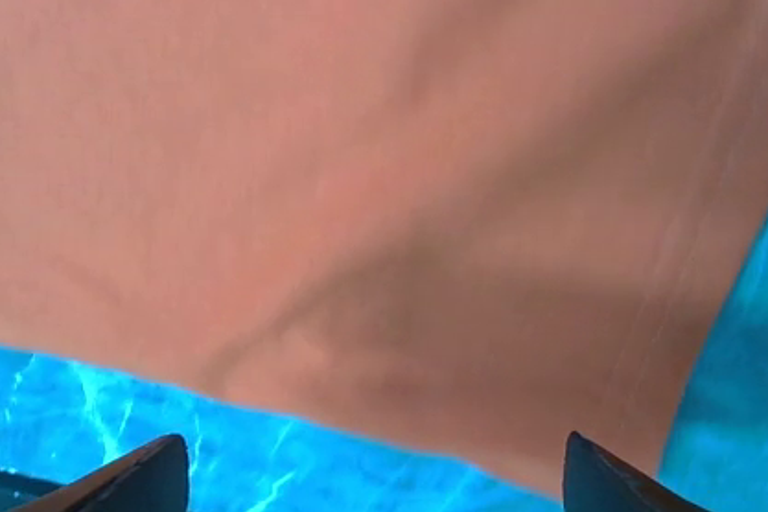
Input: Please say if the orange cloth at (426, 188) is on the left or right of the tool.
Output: right
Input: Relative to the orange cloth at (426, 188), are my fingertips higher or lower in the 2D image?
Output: lower
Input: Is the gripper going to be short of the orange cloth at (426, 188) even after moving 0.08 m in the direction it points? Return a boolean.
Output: false
